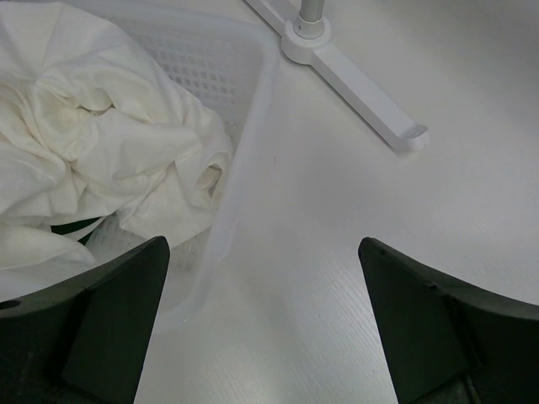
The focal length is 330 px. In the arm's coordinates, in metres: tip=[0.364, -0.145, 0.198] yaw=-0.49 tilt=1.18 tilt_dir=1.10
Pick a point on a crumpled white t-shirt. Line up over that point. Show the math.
Crumpled white t-shirt: pixel (109, 144)
Where the gripper would land: (277, 282)
Offset right in the picture ≈ -0.136 m
Offset up in the picture ≈ 0.101 m
Picture right, in the arm's axes = (cos(yaw), sin(yaw)) = (cos(-0.49), sin(-0.49)) = (0.882, -0.471)
Picture up, in the arm's axes = (-sin(yaw), cos(yaw)) = (0.471, 0.882)
Move = offset right * picture right + offset up * picture up = -0.136 * (0.882, -0.471) + 0.101 * (0.471, 0.882) = (-0.072, 0.153) m
New position = tip + move = (0.364, -0.145) + (-0.072, 0.153) = (0.292, 0.008) m
Distance to move = sqrt((-0.072)^2 + 0.153^2) = 0.169 m
Lined up already (within 0.02 m)? 0.169 >= 0.02, so no
